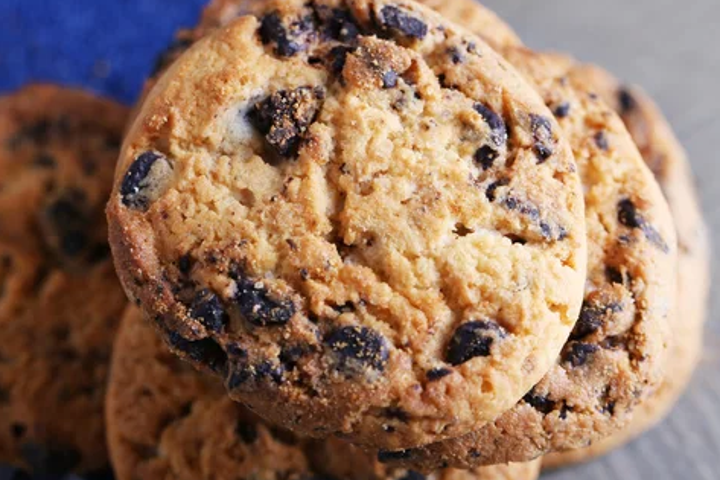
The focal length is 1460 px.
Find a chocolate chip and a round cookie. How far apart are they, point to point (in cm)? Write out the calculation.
Chocolate chip: at (286, 118), depth ≈ 18.6 cm
Round cookie: at (353, 218), depth ≈ 18.2 cm
Gap across the image ≈ 1.5 cm
Depth gap = 18.6 - 18.2 = 0.4 cm
Distance = √(gap across the image² + depth gap²) = √(1.5² + 0.4²) = 1.6 cm
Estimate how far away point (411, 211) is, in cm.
18.2
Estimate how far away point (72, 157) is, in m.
0.26
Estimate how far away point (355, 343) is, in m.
0.18
